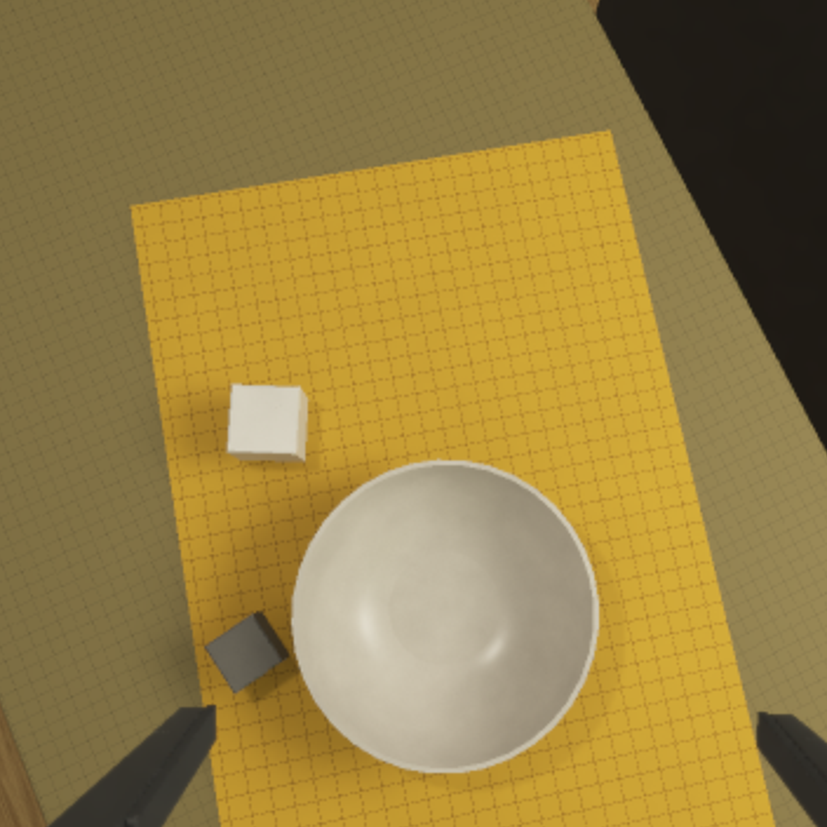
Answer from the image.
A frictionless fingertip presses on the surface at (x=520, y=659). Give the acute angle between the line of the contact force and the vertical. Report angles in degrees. 37 degrees
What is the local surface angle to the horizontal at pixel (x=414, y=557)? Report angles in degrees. 7 degrees
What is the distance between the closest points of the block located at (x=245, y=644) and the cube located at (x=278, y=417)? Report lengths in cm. 9.5 cm
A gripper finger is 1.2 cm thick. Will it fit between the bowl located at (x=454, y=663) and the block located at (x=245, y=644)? Yes
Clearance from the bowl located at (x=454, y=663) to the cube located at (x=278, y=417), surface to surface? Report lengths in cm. 4.5 cm
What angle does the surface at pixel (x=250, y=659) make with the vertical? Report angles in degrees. 90 degrees
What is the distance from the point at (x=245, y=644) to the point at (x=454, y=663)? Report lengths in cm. 12.8 cm
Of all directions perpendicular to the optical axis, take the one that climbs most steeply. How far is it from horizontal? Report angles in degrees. 10 degrees
